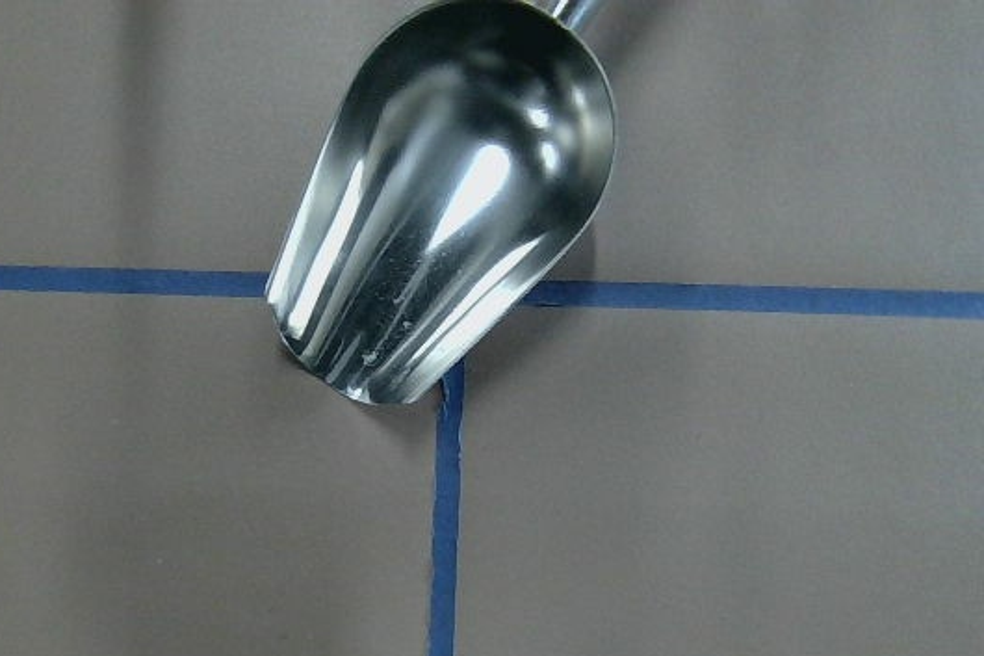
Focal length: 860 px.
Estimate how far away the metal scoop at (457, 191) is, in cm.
30.6
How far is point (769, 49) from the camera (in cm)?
33.2
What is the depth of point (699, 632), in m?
0.330
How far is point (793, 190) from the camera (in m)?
0.331
